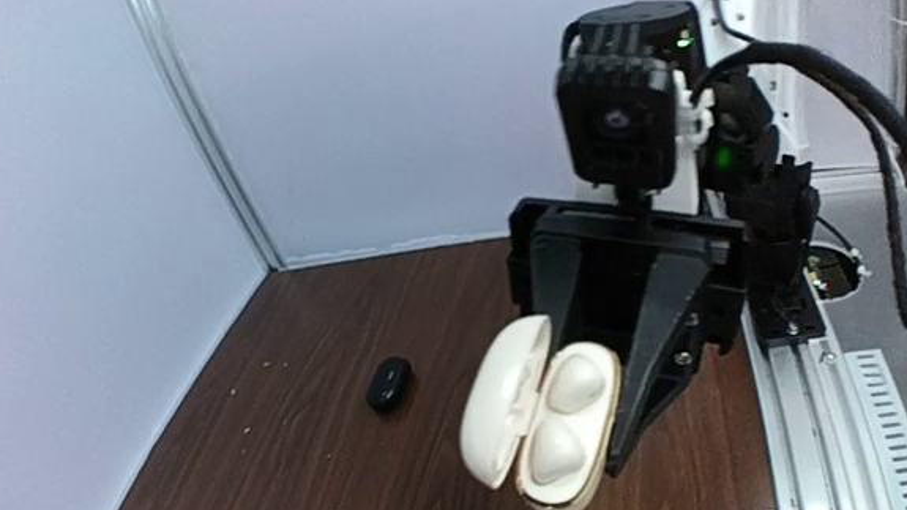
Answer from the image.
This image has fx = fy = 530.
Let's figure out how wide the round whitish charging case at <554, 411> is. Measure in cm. Approx. 4.2 centimeters
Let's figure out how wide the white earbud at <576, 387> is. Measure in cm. Approx. 1.4 centimeters
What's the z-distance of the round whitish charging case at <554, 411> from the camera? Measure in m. Approx. 0.152 meters
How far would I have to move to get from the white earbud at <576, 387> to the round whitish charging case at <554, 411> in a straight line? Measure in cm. Approx. 1.0 centimeters
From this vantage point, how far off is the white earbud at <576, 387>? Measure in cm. Approx. 15.1 centimeters
